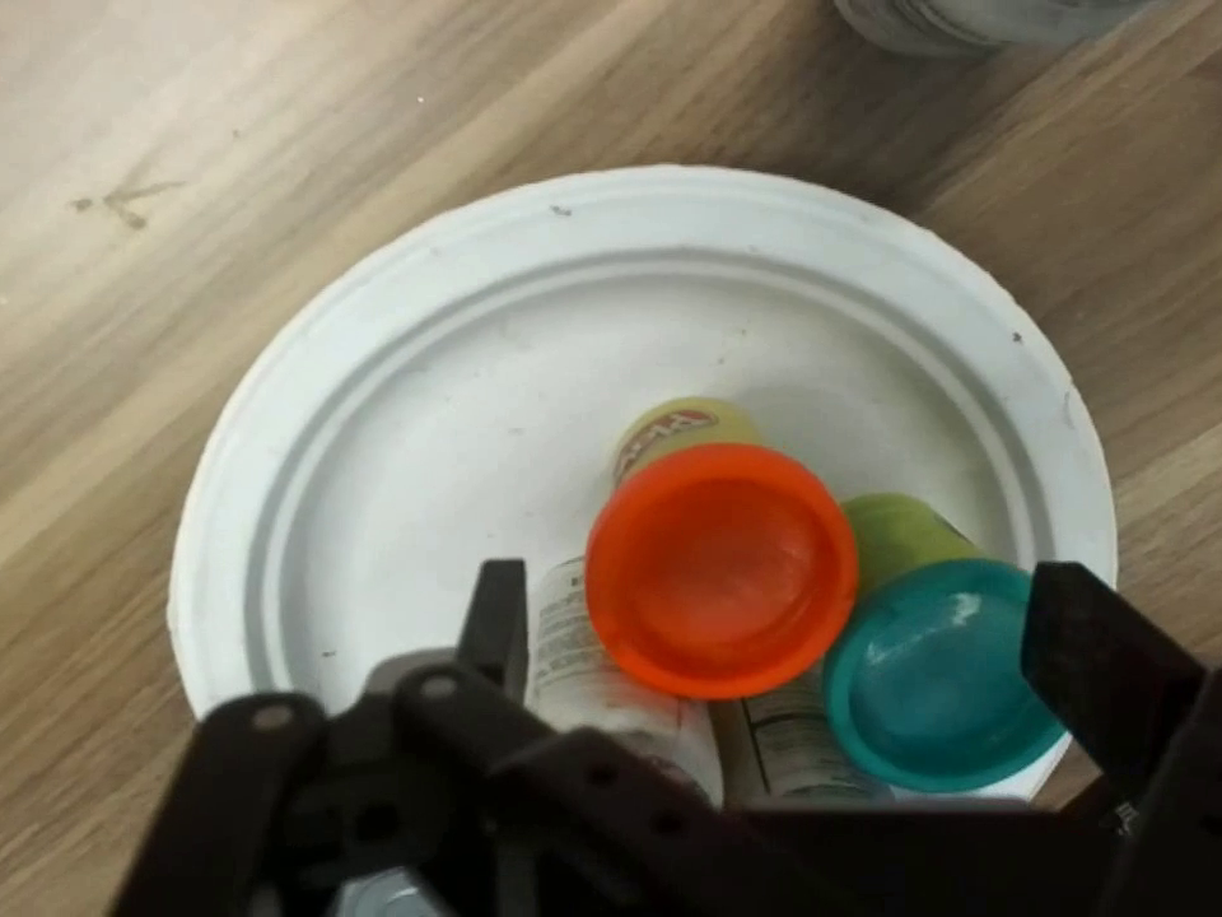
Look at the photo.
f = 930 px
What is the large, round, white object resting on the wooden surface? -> A plate
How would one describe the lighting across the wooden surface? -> The lighting is uneven, with the upper left of the surface noticeably brighter than the right side.
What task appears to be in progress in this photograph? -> The gripper appears to be picking up or placing modelling-compound tubs on a plate.
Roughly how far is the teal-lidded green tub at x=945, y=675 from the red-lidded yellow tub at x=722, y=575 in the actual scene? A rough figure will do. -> 50 millimeters.
